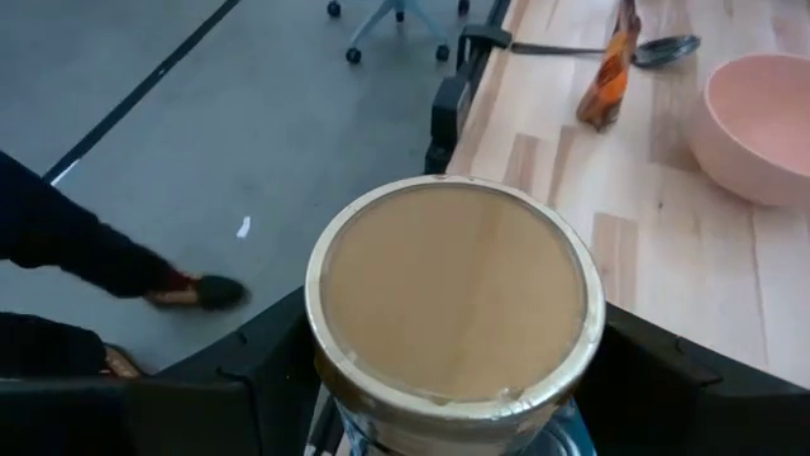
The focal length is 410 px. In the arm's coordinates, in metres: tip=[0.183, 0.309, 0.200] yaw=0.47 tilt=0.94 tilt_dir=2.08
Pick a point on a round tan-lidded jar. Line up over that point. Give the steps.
Round tan-lidded jar: at (457, 298)
Spot straight below the gripper: (445, 299)
Offset right in the picture: about 0.001 m
Offset up in the picture: about -0.011 m
Picture right, in the arm's axes = (cos(yaw), sin(yaw)) = (cos(0.47), sin(0.47)) = (0.892, 0.453)
Picture up, in the arm's axes = (-sin(yaw), cos(yaw)) = (-0.453, 0.892)
Move = offset right * picture right + offset up * picture up = 0.001 * (0.892, 0.453) + (-0.011) * (-0.453, 0.892) = (0.006, -0.009) m
Goal = tip + move = (0.183, 0.309) + (0.006, -0.009) = (0.189, 0.300) m
Length of the move = sqrt(0.006^2 + (-0.009)^2) = 0.011 m
Lined up already (within 0.02 m)? 0.011 < 0.02, so yes
